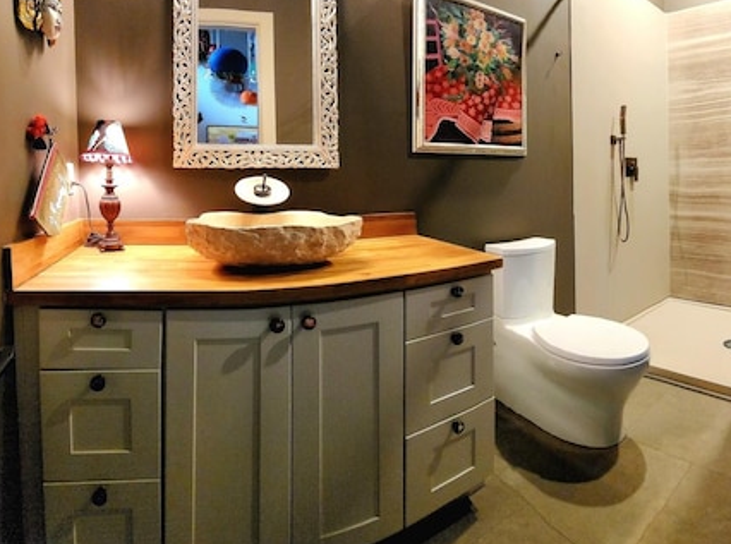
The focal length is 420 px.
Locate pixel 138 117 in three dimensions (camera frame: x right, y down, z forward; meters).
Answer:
(-0.77, -0.55, 1.54)

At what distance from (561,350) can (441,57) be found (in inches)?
51.5

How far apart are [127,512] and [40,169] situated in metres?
0.93

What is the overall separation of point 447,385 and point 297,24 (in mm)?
1386

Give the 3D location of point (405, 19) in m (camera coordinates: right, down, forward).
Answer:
(0.17, -1.07, 1.65)

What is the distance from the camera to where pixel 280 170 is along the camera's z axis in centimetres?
164

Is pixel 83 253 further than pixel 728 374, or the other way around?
pixel 728 374

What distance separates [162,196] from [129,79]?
41 centimetres

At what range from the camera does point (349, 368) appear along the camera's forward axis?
116 centimetres

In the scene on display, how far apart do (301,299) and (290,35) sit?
1.06 meters

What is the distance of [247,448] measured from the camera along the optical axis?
1145 millimetres

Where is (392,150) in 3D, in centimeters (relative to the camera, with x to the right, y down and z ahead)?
(12, -52, 173)

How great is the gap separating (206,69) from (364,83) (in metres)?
0.57

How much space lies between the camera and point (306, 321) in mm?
1098

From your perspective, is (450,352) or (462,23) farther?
(462,23)

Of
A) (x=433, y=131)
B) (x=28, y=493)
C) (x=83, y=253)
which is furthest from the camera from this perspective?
(x=433, y=131)

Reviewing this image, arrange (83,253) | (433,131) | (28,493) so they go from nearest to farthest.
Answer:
(28,493), (83,253), (433,131)

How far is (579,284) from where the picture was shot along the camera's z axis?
2.26 metres

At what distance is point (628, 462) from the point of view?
1.58 meters

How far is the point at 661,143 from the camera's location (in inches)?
106

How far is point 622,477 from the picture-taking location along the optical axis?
1507 millimetres

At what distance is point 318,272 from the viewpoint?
1215 mm

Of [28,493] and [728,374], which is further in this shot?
[728,374]
